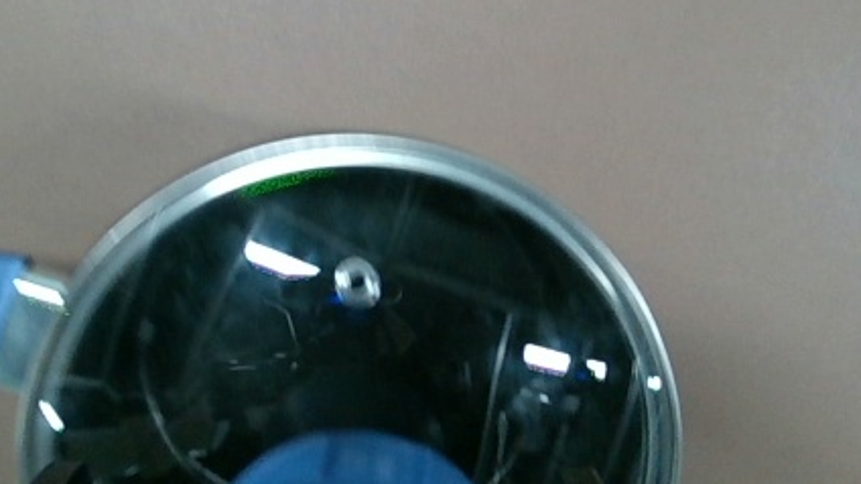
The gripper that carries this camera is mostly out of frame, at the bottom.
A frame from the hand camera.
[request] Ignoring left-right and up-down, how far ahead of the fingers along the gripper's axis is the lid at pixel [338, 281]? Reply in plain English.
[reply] Approximately 0.044 m.
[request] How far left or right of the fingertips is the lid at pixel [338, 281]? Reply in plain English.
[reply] 0.001 m to the right, roughly.
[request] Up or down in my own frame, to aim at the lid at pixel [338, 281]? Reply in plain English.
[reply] Up, in its own frame.
